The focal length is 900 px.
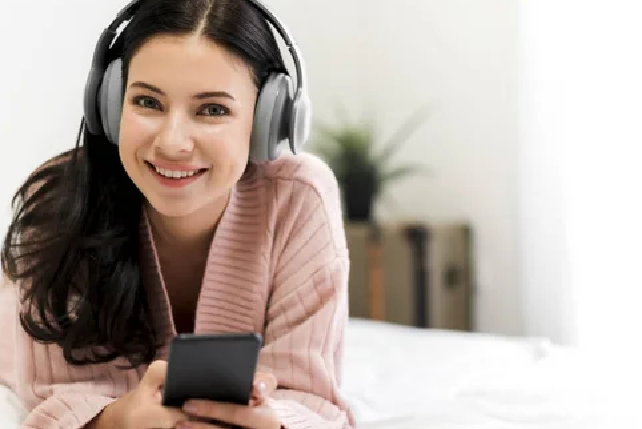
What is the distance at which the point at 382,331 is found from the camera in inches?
70.8

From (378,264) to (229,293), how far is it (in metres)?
1.39

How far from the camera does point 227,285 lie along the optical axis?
113 cm

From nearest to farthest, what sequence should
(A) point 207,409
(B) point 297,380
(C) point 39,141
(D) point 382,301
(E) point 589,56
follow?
(A) point 207,409 → (B) point 297,380 → (C) point 39,141 → (E) point 589,56 → (D) point 382,301

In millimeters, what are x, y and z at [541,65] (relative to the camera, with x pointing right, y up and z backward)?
(550, 370, -2246)

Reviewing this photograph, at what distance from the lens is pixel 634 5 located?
6.27 feet

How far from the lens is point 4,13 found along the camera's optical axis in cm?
168

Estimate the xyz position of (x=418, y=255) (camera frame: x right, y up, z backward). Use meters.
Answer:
(0.27, -0.11, -2.46)

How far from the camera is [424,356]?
1556 mm

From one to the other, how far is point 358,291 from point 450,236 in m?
0.30

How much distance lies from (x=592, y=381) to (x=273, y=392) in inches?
21.2

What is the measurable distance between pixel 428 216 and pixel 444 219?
0.07 meters

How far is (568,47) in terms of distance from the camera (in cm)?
214

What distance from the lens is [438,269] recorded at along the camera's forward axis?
2.49m

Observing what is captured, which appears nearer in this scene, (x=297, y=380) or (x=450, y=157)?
(x=297, y=380)

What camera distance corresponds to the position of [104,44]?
3.22 feet

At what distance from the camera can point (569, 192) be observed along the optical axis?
84.3 inches

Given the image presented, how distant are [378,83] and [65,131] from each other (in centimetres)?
159

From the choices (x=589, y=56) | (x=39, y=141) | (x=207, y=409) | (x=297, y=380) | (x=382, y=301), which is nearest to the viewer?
(x=207, y=409)

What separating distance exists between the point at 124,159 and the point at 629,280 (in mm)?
1337

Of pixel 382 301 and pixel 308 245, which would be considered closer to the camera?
pixel 308 245

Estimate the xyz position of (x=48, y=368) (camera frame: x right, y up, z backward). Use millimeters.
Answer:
(-321, -181, -1059)
